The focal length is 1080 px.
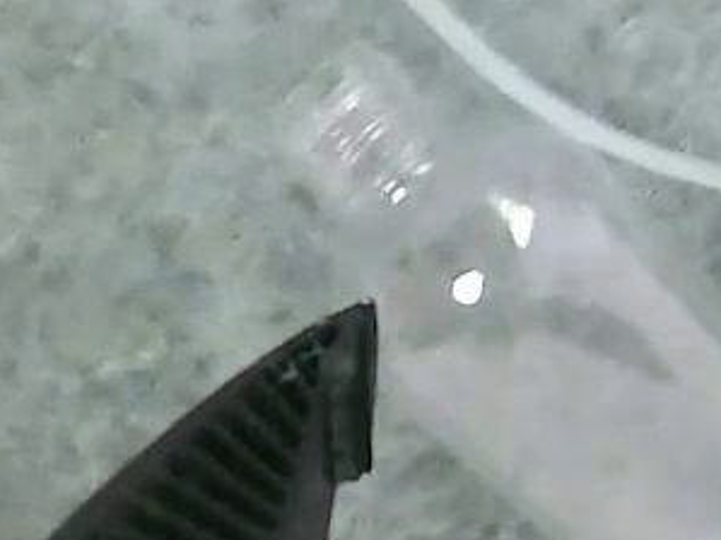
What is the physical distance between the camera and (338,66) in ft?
0.515

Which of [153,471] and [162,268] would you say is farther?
[162,268]

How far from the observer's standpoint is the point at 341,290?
0.173 m

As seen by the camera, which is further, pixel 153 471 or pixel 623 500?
pixel 623 500

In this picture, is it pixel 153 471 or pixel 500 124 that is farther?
pixel 500 124

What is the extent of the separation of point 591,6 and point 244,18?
1.99 inches

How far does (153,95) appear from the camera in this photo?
157 millimetres

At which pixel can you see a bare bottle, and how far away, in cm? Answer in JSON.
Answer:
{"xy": [596, 391], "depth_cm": 18.5}

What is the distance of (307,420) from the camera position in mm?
116

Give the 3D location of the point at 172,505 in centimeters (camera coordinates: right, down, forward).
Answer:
(-1.6, 2.1, 10.2)

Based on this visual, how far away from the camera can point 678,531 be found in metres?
0.200

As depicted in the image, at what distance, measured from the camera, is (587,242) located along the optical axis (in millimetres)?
173

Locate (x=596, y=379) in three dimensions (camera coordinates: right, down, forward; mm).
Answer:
(40, 19, 184)

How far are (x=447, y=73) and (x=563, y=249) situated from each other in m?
0.035

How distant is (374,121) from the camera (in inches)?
6.34

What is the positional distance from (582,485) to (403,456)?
0.108 feet

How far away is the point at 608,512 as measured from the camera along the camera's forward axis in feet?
0.644

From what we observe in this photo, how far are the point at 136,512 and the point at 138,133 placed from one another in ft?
0.235
